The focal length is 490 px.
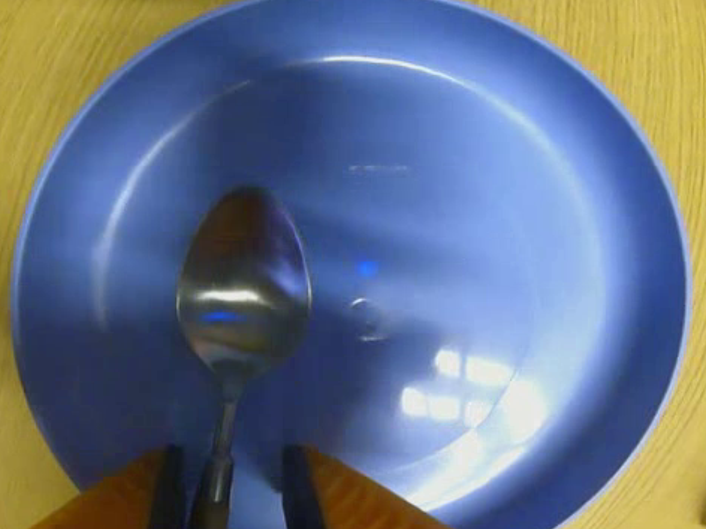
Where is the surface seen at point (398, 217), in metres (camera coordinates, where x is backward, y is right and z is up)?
(-0.153, 0.015, 0.017)

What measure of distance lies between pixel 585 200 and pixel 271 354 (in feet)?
0.385

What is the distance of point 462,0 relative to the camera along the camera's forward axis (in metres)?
0.166

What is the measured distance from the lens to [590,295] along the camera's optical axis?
15.4 centimetres

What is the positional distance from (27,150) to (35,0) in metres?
0.088

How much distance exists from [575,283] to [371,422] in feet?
0.281

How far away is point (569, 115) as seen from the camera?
14.6 cm

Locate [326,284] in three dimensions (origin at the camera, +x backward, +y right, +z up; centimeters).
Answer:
(-15.2, -0.8, -0.7)

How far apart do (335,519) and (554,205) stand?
0.125 meters

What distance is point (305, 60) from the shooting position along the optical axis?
146 mm

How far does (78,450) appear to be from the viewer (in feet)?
0.398

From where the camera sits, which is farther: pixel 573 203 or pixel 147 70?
pixel 573 203

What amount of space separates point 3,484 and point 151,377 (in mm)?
108

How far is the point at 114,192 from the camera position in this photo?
0.457 feet

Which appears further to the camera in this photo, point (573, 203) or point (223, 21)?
point (573, 203)

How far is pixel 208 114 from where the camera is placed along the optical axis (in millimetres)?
145

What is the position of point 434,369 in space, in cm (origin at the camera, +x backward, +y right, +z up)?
(-15.3, 2.7, -3.8)

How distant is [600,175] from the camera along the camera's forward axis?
14.9 centimetres

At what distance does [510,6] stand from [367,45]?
7.7cm

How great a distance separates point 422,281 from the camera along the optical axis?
15.4 centimetres
